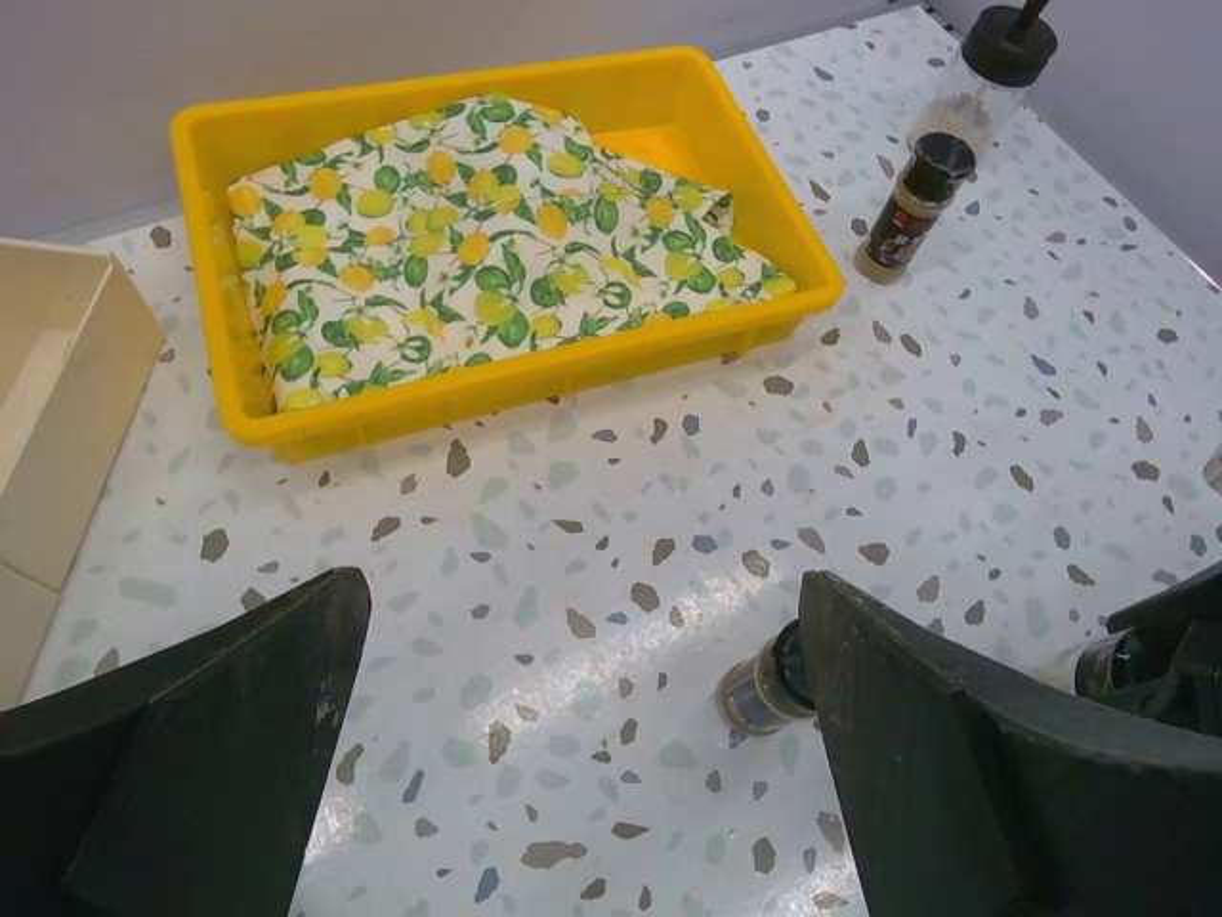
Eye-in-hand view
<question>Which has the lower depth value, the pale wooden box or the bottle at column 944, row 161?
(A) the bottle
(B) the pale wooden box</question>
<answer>B</answer>
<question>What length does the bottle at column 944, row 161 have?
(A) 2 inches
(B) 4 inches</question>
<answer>B</answer>
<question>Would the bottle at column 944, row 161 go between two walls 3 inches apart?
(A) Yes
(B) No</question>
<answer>A</answer>
